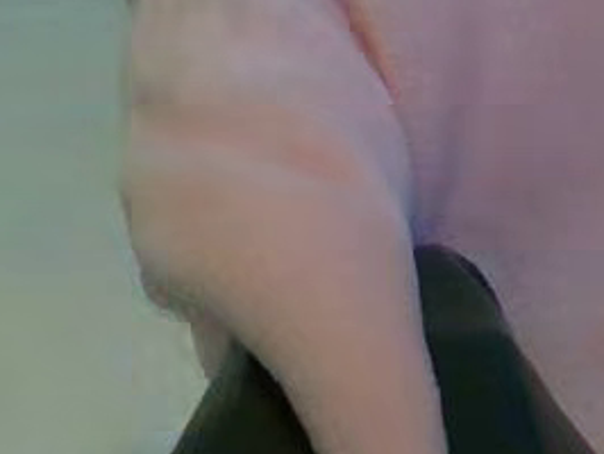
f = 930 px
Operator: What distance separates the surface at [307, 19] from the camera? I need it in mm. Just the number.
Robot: 93
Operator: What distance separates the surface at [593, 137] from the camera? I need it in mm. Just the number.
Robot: 106
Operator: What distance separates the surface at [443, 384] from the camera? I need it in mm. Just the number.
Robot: 65
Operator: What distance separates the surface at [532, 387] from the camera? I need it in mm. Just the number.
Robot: 68
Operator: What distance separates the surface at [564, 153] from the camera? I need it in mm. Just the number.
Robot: 105
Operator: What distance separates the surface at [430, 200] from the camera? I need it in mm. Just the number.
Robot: 100
